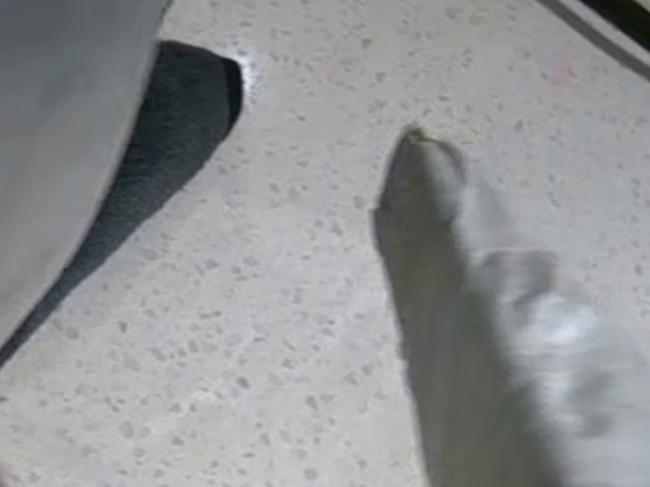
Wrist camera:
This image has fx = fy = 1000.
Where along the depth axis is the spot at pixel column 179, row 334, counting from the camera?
It's roughly 28.6 cm from the lens.
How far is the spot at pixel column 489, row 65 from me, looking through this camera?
About 37.6 cm.
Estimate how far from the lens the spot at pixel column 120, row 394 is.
Somewhere near 27.2 cm.
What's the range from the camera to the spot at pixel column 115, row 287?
About 28.3 cm.
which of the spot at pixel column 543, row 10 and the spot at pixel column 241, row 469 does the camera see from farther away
I'd go with the spot at pixel column 543, row 10.
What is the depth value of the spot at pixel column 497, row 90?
Close to 37.4 cm.
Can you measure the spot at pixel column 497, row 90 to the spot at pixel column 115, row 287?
About 16.3 cm apart.
